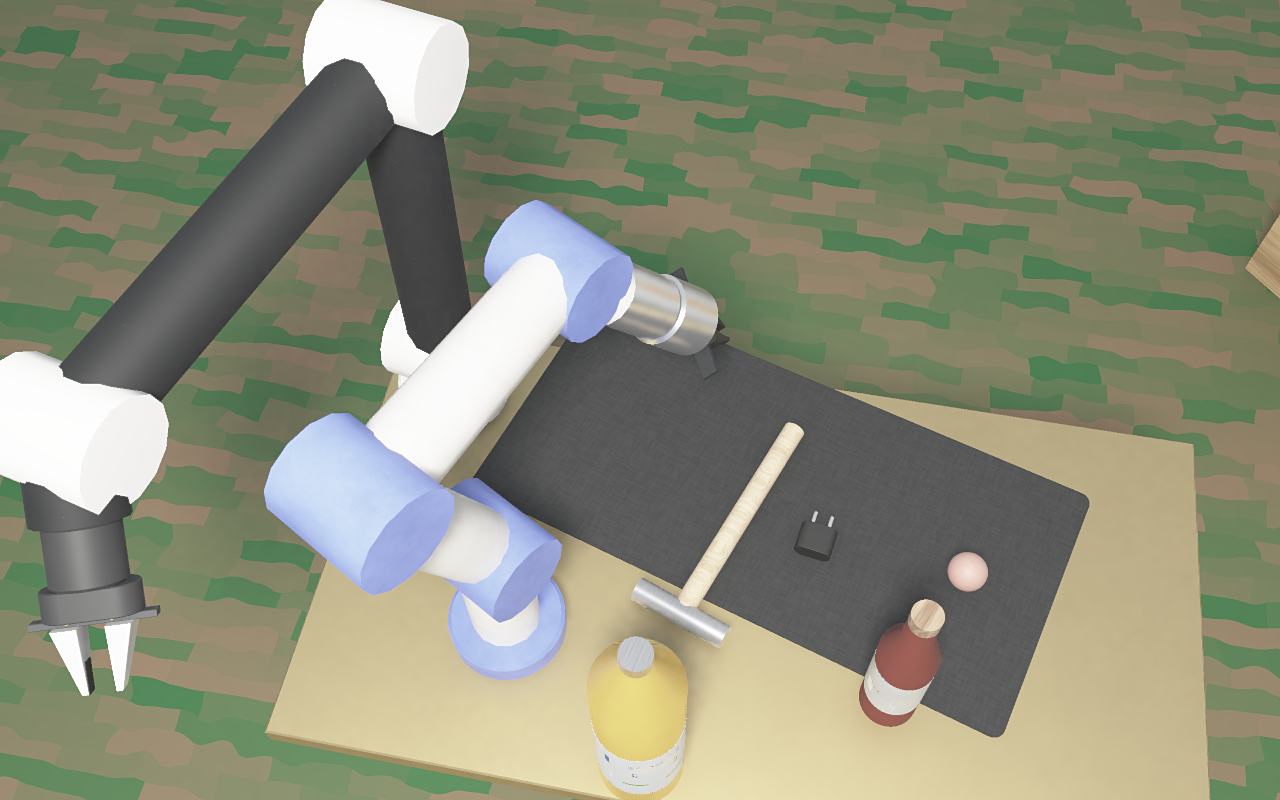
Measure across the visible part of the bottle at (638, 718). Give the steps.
Real size: about 8.1 cm
Edges: (591, 718), (685, 718)
Apparent size = 685 - 591 = 94 px
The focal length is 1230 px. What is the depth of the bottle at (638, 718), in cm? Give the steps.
Depth = focal length * real size / apparent size = 1230 * 8.1 / 94 = 106.0 cm
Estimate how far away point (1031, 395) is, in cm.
240.6
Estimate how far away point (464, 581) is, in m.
1.12
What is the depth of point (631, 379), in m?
1.51
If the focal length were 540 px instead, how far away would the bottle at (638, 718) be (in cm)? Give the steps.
Depth = focal length * real size / apparent size = 540 * 8.1 / 94 = 46.5 cm
